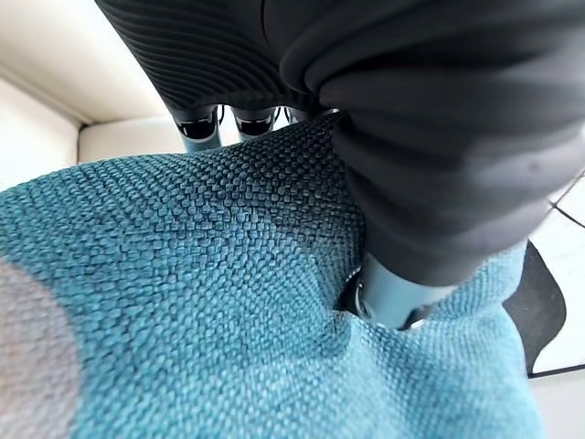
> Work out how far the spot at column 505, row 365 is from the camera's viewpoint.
I'd say 10 cm.
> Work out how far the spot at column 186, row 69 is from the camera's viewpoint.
I'd say 9 cm.
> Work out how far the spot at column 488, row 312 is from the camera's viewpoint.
I'd say 11 cm.
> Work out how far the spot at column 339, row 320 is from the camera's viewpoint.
I'd say 8 cm.
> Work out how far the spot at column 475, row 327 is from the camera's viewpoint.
I'd say 10 cm.
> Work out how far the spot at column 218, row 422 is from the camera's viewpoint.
I'd say 7 cm.
